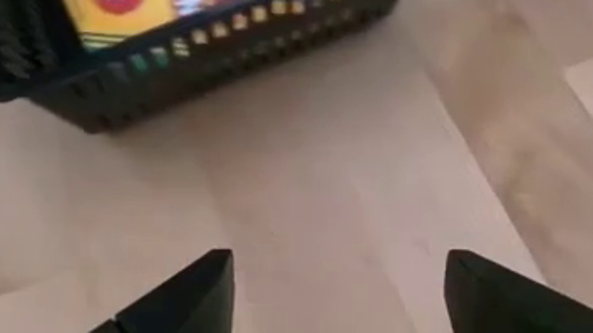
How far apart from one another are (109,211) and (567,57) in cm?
18.4

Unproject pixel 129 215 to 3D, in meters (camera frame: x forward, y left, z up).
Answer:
(0.195, 0.060, -0.017)

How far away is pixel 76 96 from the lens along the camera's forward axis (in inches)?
6.71

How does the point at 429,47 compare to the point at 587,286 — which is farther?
the point at 429,47

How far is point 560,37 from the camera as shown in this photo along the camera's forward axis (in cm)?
21.8

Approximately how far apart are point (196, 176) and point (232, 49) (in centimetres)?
4.8

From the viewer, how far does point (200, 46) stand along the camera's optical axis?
17.9 cm

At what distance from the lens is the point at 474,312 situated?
9.3 cm

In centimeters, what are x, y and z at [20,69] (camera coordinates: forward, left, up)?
(16.7, 8.5, 3.0)

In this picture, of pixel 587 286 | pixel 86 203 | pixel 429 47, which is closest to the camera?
pixel 587 286

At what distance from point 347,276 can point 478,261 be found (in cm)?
8.6

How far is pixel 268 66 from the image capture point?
0.22 meters

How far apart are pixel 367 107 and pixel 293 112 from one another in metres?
0.03

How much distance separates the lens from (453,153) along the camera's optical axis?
0.651 feet

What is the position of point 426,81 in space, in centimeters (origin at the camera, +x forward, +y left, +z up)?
(21.2, -5.0, 3.3)

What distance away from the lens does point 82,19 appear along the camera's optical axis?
18.8 centimetres

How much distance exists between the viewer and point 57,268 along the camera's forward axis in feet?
0.61

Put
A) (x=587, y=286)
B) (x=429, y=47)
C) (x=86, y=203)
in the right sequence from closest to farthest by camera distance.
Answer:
(x=587, y=286), (x=86, y=203), (x=429, y=47)

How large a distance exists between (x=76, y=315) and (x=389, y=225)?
0.11 metres

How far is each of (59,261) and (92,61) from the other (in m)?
0.07

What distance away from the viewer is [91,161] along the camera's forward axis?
0.20 metres

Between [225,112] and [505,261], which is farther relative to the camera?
[225,112]
